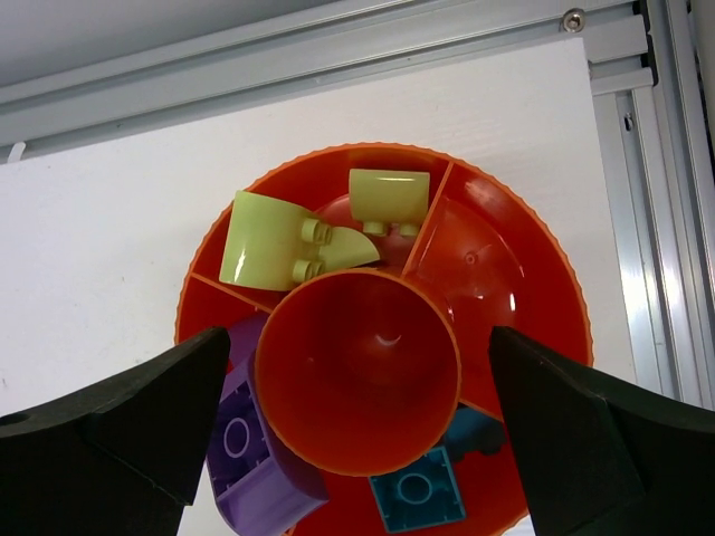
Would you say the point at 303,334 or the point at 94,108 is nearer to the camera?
the point at 303,334

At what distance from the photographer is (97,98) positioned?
0.967 ft

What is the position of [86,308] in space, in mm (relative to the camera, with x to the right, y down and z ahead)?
(-178, 23, 278)

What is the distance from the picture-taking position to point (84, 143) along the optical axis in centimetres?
29.9

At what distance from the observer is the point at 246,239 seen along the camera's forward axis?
14.9cm

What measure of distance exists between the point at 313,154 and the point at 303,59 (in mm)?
142

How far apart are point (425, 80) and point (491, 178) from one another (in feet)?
0.417

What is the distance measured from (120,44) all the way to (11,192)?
12.2cm

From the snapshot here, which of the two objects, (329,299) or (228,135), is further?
(228,135)

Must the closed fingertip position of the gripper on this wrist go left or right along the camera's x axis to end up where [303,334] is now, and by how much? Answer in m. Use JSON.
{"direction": "left", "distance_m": 0.020}

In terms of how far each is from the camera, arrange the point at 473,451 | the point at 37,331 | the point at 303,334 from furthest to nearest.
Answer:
1. the point at 37,331
2. the point at 473,451
3. the point at 303,334

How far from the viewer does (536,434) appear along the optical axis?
0.361 ft

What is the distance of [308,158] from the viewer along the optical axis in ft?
0.529

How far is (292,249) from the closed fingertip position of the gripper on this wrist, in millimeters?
40

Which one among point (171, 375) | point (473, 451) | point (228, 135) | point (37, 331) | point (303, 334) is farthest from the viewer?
point (37, 331)

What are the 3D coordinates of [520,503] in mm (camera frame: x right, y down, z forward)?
(52, 78, 147)

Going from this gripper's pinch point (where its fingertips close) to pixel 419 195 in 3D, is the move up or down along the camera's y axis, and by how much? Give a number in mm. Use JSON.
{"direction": "up", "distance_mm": 50}

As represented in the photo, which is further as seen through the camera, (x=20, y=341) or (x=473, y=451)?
(x=20, y=341)

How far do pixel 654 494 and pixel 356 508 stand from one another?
0.434 ft

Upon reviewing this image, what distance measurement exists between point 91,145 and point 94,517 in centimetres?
26.8

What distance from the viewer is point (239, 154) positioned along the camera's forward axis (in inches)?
10.21

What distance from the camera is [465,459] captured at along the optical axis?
0.604ft

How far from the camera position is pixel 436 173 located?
6.18 inches

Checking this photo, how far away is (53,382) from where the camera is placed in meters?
0.282

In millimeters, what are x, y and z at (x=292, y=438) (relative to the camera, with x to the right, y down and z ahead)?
(-22, 50, 133)

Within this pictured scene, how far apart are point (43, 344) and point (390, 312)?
244 mm

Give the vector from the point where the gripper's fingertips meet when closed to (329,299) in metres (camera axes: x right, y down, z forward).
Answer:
(-0.011, -0.012, 0.017)
